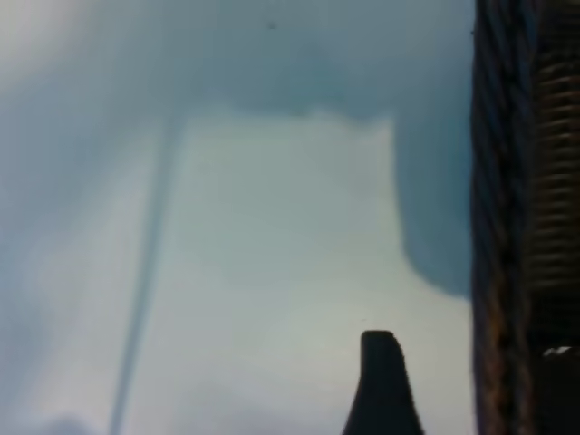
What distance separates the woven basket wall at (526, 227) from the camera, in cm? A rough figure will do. 22 centimetres
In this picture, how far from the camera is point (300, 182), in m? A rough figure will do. 0.23 metres
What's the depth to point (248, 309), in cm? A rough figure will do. 24 centimetres
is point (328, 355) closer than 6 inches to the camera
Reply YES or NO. NO
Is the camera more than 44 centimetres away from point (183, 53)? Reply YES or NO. NO
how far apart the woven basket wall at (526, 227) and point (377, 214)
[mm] 69 millimetres
